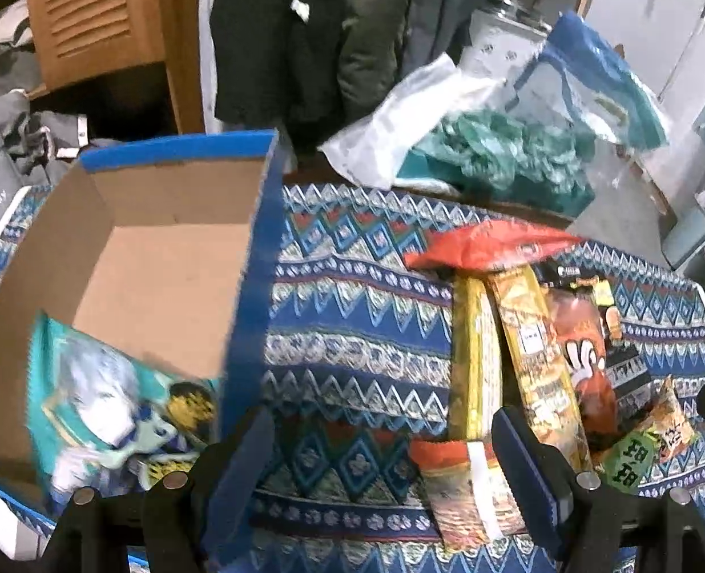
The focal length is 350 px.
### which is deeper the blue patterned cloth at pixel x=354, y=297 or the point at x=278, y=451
blue patterned cloth at pixel x=354, y=297

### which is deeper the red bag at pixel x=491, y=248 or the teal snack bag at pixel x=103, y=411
red bag

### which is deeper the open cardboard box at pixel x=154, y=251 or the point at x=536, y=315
open cardboard box at pixel x=154, y=251

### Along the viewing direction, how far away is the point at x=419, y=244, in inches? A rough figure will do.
14

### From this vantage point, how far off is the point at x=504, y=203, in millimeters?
494

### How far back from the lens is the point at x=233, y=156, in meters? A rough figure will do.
0.28

